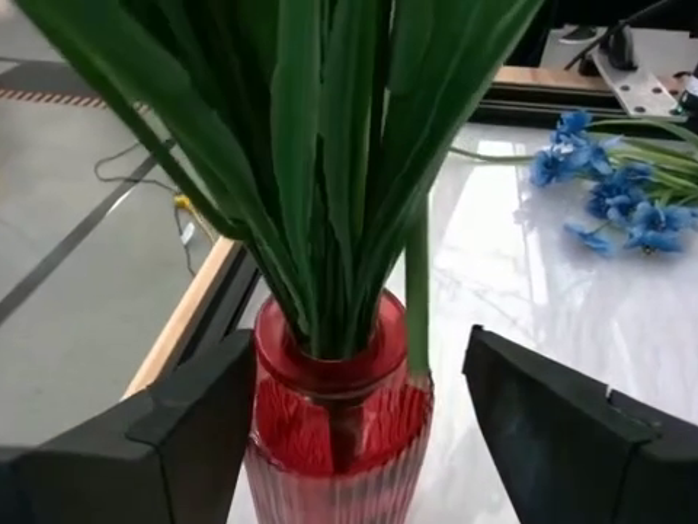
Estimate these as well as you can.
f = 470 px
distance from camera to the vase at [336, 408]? 9.7 centimetres
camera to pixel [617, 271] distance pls 32.4 centimetres
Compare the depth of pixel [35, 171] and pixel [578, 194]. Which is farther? pixel [35, 171]
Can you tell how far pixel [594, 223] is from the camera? 36.0 centimetres
